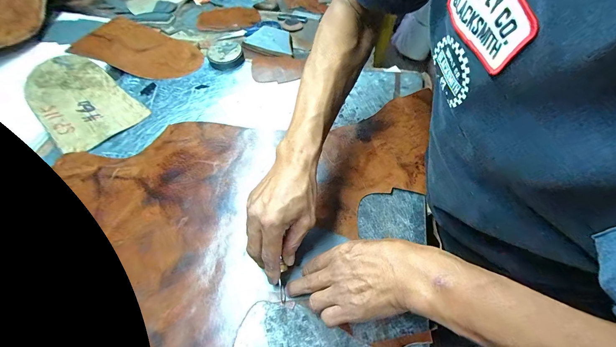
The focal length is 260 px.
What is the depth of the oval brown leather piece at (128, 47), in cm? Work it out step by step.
Opposite edges: (69, 49), (203, 61)
Real span: about 31.3 cm
Span in the image = sqrt((203 - 69)^2 + (61 - 49)^2) = 135 px
Depth = focal length * real span / span in the image = 260 * 31.3 / 135 = 60.3 cm
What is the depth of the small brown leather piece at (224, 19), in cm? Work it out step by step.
Opposite edges: (197, 21), (260, 17)
Real span: about 17.9 cm
Span in the image = sqrt((260 - 197)^2 + (21 - 17)^2) = 63 px
Depth = focal length * real span / span in the image = 260 * 17.9 / 63 = 73.9 cm
